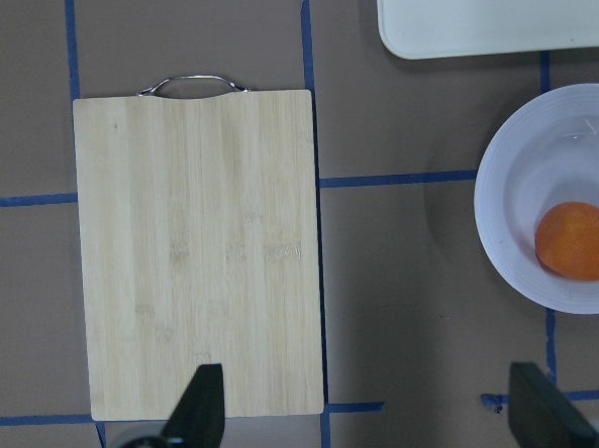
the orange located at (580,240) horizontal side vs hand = Right.
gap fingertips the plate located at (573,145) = 40.9 centimetres.
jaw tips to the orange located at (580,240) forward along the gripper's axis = 26.7 centimetres.
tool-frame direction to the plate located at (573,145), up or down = Up.
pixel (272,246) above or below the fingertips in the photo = Above.
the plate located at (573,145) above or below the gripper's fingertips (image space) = Above.
